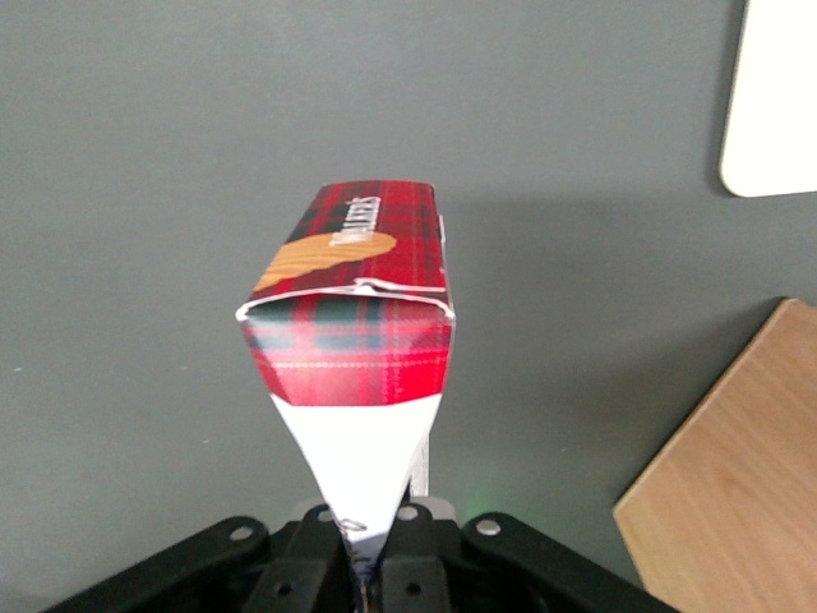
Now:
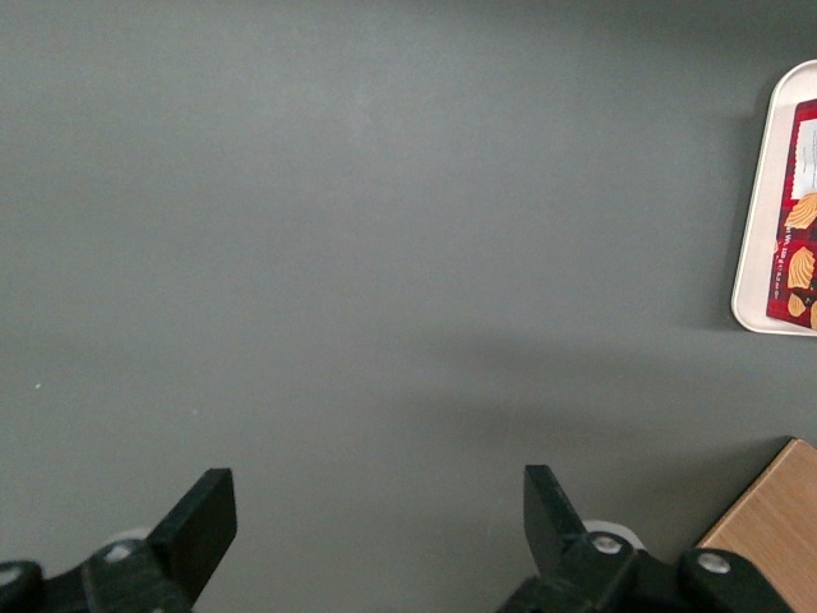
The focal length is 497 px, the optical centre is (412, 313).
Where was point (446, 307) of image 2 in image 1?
hidden
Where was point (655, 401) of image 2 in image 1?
[645, 284]
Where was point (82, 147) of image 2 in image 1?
out of view
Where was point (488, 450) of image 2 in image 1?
[482, 357]
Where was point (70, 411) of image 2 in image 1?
[59, 388]
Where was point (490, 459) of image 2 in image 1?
[486, 365]
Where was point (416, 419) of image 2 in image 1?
hidden
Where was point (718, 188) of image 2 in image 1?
[703, 37]
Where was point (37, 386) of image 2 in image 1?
[16, 369]
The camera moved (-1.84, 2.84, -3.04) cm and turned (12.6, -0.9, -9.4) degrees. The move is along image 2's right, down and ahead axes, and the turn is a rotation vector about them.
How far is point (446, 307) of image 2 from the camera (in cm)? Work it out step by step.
In image 1: hidden, so can't triangulate
Depth ≈ 54.9 cm
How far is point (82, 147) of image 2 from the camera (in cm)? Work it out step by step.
In image 1: out of view, so can't triangulate
Depth ≈ 54.1 cm
